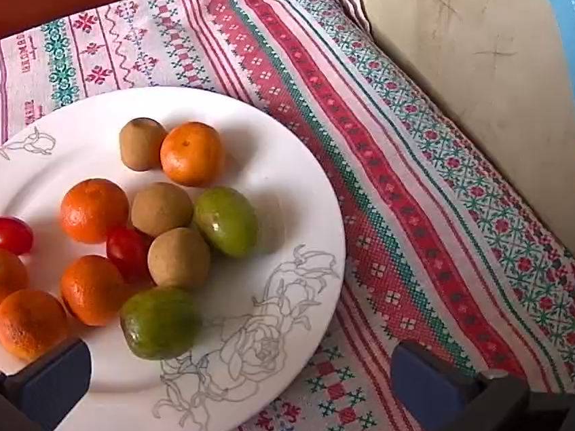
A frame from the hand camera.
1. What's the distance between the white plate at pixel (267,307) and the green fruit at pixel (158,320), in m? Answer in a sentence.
The segment joining the white plate at pixel (267,307) and the green fruit at pixel (158,320) has a length of 0.049 m.
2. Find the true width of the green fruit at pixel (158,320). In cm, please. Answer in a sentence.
The green fruit at pixel (158,320) is approximately 3.0 cm in width.
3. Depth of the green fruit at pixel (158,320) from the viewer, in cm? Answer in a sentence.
In this image, the depth of the green fruit at pixel (158,320) is roughly 18.8 cm.
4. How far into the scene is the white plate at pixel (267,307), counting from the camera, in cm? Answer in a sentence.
The white plate at pixel (267,307) appears at a camera distance of 21.1 cm.
